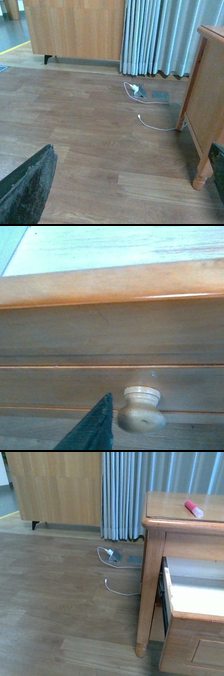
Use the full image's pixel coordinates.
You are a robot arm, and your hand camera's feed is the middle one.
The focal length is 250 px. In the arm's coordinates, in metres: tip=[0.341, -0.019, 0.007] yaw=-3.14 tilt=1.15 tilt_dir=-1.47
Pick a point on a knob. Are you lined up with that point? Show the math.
Knob: at (141, 410)
Where the gripper would land if lowered straight down: (171, 414)
Error right in the image ≈ -0.013 m
Error up in the image ≈ -0.001 m
Image right, in the arm's axes = (cos(yaw), sin(yaw)) = (cos(-3.14), sin(-3.14)) = (-1.000, -0.002)
Image up, in the arm's axes = (-sin(yaw), cos(yaw)) = (0.002, -1.000)
Move = error right · image right + error up · image up = -0.013 · (-1.000, -0.002) + (-0.001) · (0.002, -1.000) = (0.013, 0.001) m
Target = tip + move = (0.341, -0.019) + (0.013, 0.001) = (0.354, -0.018) m
Length of the move = √(0.013² + 0.001²) = 0.013 m
Lined up (within 0.02 m)? 0.013 < 0.02, so yes
